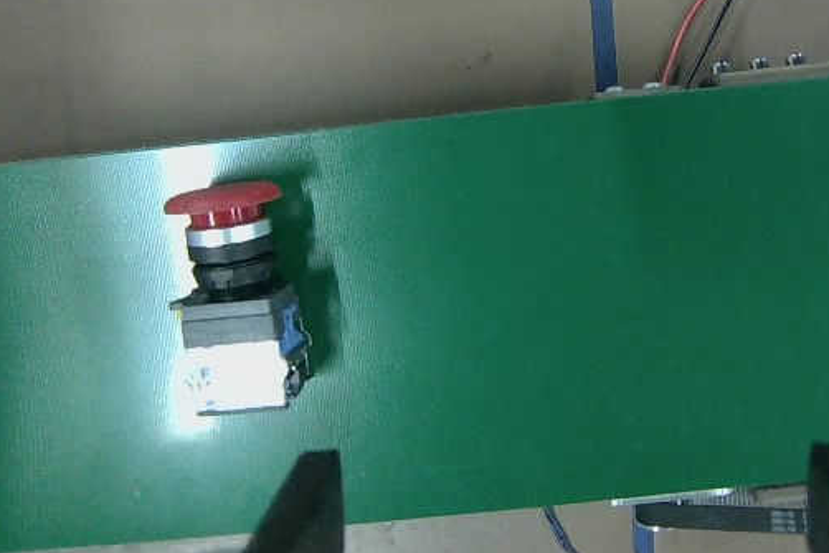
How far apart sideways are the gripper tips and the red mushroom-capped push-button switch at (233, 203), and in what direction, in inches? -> left by 4.4 inches
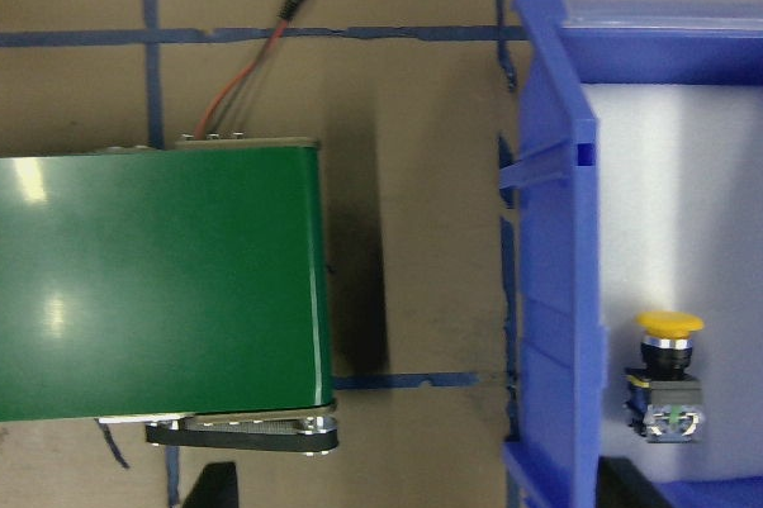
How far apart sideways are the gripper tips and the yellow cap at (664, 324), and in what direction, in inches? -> right by 6.5 inches
